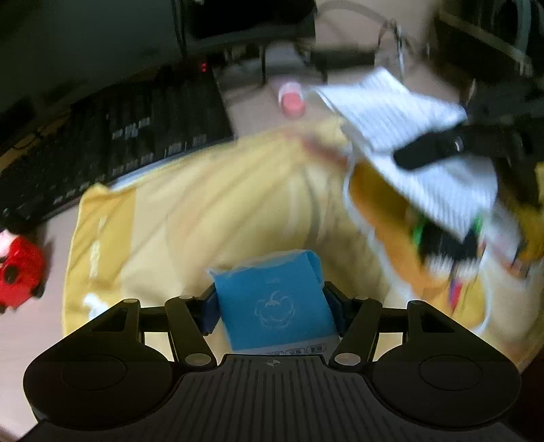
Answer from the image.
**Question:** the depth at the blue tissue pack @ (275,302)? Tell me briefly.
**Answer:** Somewhere near 4.5 inches.

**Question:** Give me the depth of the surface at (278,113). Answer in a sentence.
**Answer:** The surface at (278,113) sits about 11.4 inches away.

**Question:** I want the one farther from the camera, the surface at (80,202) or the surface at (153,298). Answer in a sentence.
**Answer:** The surface at (80,202) lies farther out.

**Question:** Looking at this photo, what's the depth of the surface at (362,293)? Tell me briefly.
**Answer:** Around 6.4 inches.

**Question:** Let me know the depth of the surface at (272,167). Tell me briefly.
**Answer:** 9.1 inches.

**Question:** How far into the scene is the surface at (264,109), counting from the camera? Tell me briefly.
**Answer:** Close to 11.7 inches.

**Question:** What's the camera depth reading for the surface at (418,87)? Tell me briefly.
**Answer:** Maybe 13.2 inches.

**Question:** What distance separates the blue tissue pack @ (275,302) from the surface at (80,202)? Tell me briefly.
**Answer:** Just about 9.8 inches.

